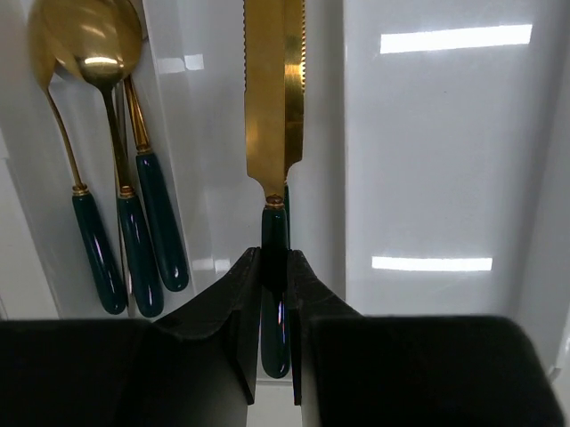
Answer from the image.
- Measure the dark green handle at [171, 258] for me, longest side. Answer in cm. Answer in JSON.
- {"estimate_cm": 7.9}
- Teleop here, how wide is the dark green handle at [171, 258] so I can set the jaws? Answer in cm. Answer in JSON.
- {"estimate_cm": 1.4}
- Report the depth value at the green-handled gold knife at [273, 21]. Answer in cm. Answer in JSON.
- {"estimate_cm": 11.6}
- Distance of the dark green handle at [171, 258] from the lens? Answer in cm. Answer in JSON.
- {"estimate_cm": 19.4}
